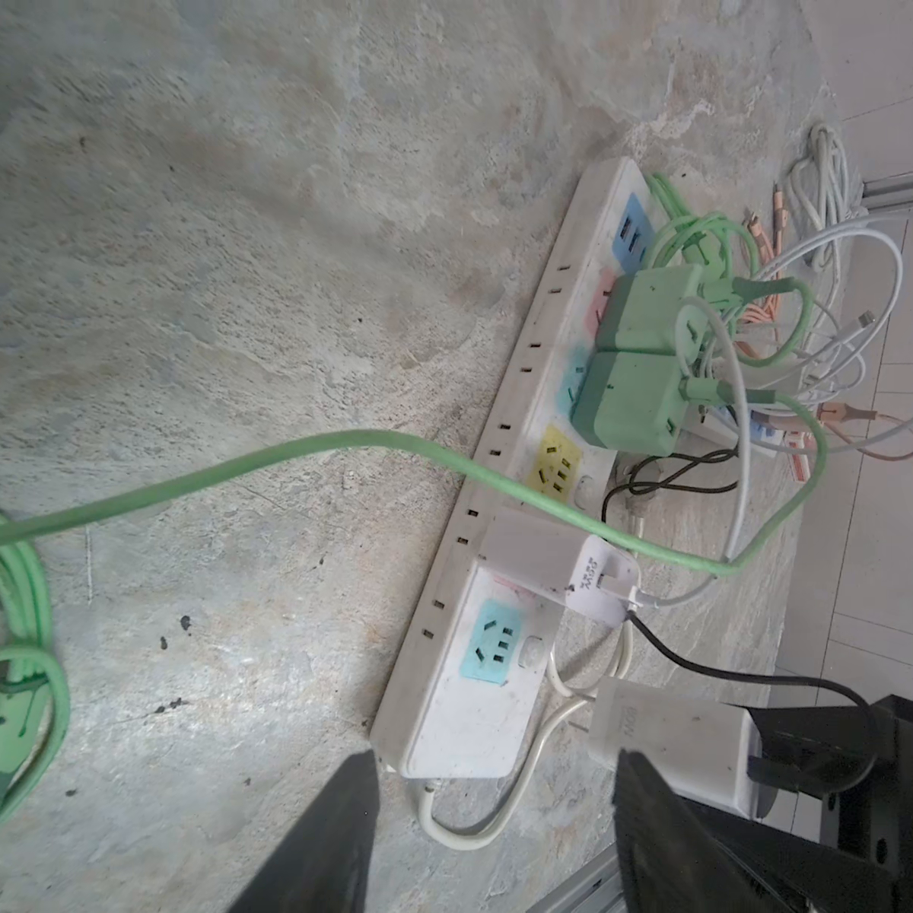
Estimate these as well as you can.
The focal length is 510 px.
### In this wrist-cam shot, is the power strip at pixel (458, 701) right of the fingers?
No

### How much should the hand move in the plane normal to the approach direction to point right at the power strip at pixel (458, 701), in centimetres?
left: 1.6; down: 9.7

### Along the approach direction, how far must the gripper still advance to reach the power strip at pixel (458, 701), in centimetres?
10.4

